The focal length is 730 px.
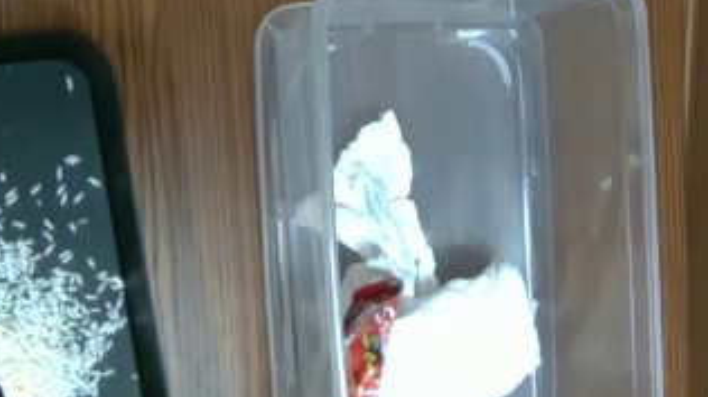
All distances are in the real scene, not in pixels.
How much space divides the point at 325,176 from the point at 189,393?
0.164 m

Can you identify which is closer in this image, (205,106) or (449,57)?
(205,106)

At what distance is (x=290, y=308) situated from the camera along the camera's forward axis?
419 mm

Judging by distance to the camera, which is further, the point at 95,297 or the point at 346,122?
the point at 346,122

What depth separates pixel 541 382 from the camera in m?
0.490

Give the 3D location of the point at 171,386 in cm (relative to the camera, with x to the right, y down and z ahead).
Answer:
(-9.9, 10.2, 40.0)

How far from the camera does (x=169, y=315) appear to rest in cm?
39.7

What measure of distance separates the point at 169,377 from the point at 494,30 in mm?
285

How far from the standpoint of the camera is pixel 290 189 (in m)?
0.395

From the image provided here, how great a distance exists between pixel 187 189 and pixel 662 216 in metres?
0.349

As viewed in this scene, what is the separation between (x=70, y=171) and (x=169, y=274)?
7.5 cm

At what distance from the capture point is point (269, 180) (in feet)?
1.355

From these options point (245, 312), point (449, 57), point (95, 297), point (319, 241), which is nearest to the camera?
point (319, 241)

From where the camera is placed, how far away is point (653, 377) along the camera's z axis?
0.406 metres

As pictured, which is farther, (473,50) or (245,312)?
(473,50)

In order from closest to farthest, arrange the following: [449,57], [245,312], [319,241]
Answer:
[319,241], [245,312], [449,57]

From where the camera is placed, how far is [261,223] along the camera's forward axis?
414mm

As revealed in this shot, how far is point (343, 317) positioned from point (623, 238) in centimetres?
16.7

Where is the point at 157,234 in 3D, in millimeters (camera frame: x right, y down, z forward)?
(-105, 19, 391)

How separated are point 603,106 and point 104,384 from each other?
312 mm

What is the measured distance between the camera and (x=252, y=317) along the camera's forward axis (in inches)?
16.37

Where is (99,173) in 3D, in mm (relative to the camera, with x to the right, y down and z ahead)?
(-131, -13, 375)

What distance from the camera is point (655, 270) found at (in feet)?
1.314
